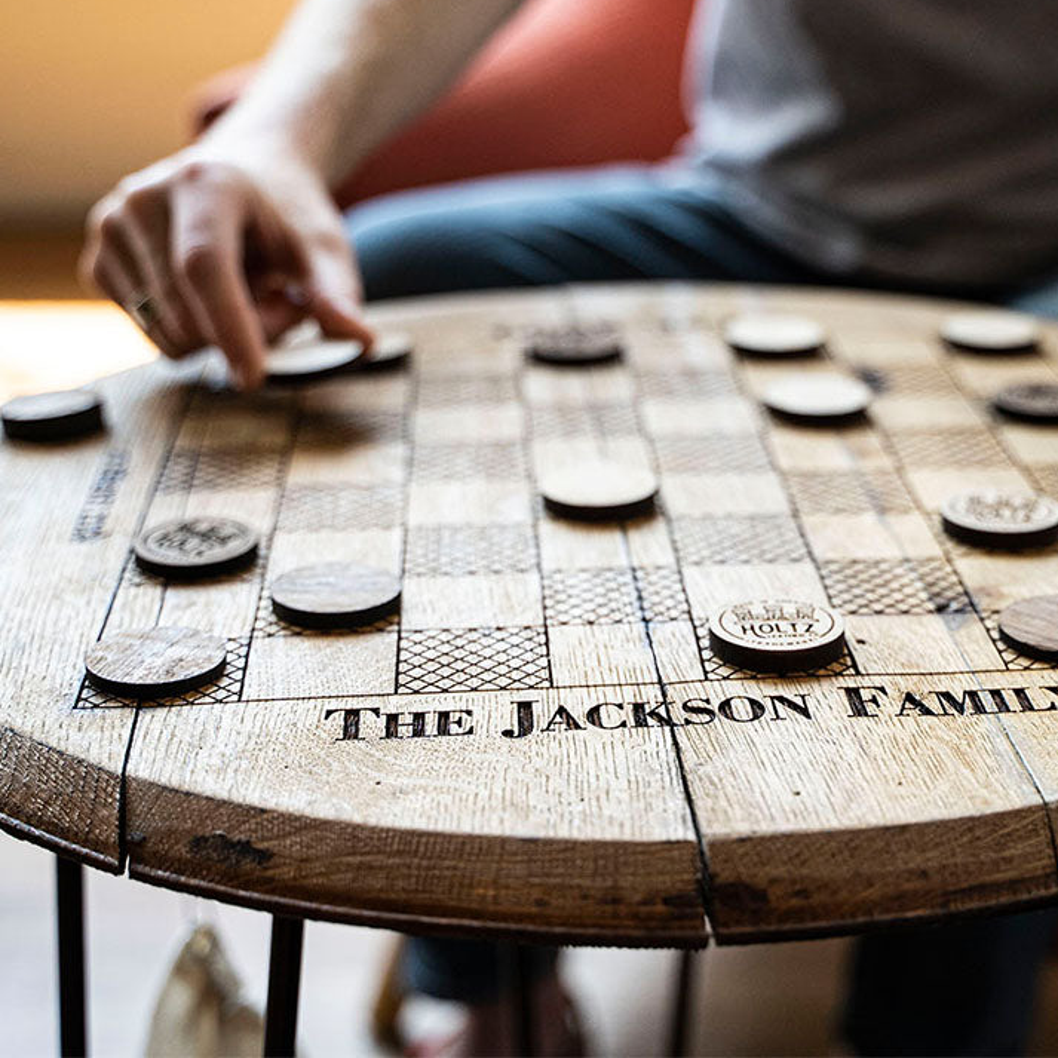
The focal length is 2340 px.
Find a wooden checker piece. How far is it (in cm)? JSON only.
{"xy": [156, 662], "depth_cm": 71.9}
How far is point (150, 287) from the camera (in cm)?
95.3
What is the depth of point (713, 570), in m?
0.785
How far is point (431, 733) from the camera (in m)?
0.689
